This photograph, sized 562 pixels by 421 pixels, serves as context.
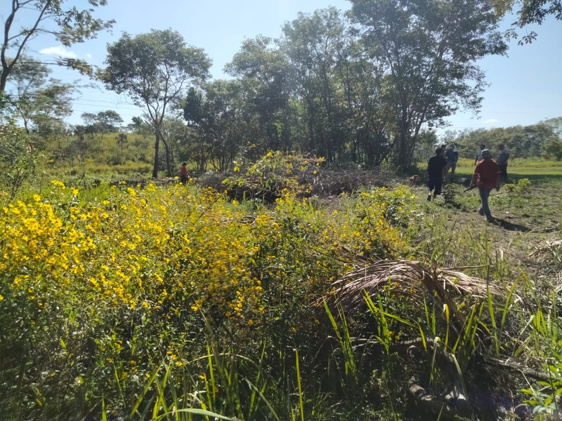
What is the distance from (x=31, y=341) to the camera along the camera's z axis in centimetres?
200

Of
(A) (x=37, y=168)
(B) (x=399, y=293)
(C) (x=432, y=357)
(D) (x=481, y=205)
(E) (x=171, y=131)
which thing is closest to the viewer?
(C) (x=432, y=357)

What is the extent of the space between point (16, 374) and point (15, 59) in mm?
13212

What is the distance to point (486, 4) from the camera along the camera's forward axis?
15.1 m

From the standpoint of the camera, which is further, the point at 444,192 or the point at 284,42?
the point at 284,42

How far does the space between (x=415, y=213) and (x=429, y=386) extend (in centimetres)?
334

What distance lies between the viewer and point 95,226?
9.84ft

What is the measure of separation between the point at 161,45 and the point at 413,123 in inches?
533

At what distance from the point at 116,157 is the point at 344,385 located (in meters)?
33.8

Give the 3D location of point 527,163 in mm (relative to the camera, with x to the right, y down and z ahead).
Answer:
(20047, -3802, 29656)

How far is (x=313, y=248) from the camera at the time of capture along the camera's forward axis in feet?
10.3

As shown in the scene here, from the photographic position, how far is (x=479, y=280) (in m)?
2.81

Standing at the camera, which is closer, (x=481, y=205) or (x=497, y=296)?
(x=497, y=296)

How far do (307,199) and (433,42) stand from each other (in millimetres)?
13842

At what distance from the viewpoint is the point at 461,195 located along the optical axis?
9086mm

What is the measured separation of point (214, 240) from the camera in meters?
2.78

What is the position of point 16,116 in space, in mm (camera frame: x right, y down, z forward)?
(-5369, -1903, 7402)

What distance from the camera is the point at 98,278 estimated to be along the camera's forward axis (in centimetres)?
231

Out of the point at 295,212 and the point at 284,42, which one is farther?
the point at 284,42

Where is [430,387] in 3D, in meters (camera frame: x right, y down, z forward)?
(0.97, 1.15, 2.36)

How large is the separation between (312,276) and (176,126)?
26.3 meters

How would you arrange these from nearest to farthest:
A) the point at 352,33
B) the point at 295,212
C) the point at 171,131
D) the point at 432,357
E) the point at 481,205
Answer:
the point at 432,357, the point at 295,212, the point at 481,205, the point at 352,33, the point at 171,131

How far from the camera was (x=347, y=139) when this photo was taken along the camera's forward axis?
1945 centimetres
